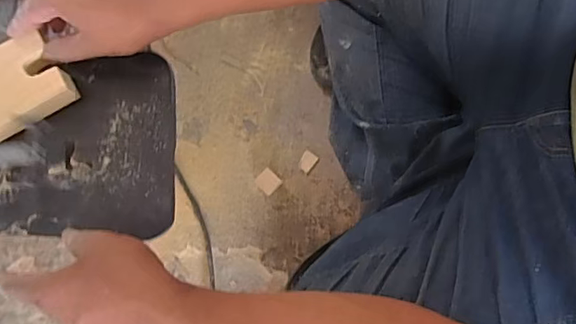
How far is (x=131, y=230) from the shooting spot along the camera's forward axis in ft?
1.51

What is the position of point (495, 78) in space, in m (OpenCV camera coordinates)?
(0.197, -0.079, 0.450)

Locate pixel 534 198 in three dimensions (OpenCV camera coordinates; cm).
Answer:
(19.9, 2.9, 38.0)

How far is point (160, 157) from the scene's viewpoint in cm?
47.3

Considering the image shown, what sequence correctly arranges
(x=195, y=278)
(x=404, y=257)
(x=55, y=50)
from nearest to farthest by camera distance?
(x=404, y=257)
(x=55, y=50)
(x=195, y=278)

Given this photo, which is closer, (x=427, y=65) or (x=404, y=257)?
(x=404, y=257)

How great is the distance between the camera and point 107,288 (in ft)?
1.12

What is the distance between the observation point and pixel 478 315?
13.95 inches

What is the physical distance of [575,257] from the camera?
352 millimetres

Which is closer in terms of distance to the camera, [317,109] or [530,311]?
[530,311]

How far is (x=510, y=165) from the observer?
39.7cm

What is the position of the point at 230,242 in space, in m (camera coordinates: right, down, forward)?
(-0.075, 0.105, 0.632)

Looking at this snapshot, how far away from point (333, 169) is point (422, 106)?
0.15 meters

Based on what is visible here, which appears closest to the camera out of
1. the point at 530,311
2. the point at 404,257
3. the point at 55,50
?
the point at 530,311

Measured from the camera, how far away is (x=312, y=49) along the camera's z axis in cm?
67.0

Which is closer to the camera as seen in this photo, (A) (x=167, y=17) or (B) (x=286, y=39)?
(A) (x=167, y=17)

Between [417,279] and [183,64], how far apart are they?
1.509ft

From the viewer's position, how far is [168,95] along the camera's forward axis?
0.48m

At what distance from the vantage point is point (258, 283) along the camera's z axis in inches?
24.71

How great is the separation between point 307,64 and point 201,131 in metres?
0.17

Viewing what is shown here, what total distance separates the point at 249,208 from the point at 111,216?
0.21m

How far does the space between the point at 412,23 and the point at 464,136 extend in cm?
13.5

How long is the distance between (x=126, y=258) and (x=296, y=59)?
0.40 m
